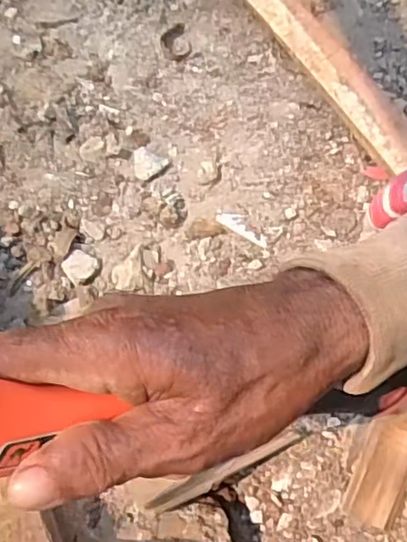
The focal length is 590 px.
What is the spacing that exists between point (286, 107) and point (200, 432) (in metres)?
0.514

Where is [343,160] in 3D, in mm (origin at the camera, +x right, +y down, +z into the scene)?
(146, -115, 637)

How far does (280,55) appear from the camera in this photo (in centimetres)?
69.1

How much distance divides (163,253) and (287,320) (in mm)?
380

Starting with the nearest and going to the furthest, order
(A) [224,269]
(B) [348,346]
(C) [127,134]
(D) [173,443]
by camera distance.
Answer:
1. (D) [173,443]
2. (B) [348,346]
3. (A) [224,269]
4. (C) [127,134]

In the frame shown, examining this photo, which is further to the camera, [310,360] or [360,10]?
[360,10]

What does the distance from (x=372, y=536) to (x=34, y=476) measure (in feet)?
1.226

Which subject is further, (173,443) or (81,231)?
(81,231)

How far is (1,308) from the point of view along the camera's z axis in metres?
0.576

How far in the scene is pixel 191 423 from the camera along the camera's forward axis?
198 mm

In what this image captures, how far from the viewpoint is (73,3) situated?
785 mm

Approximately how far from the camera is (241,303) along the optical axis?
0.724 ft

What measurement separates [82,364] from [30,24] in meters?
0.674

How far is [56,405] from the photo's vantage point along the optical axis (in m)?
0.203

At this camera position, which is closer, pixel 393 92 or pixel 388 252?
pixel 388 252

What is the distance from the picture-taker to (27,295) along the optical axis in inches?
22.41

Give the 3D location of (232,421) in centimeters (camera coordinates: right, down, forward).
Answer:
(1.0, 5.2, 20.2)

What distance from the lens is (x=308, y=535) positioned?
0.480 m

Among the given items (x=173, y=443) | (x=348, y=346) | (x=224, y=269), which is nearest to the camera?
(x=173, y=443)

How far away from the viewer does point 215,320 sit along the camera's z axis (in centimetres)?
21.1

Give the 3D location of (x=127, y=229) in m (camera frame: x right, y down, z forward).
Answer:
(-0.079, -0.043, 0.610)

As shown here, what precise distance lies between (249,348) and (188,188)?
441 millimetres

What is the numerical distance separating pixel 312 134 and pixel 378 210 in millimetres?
380
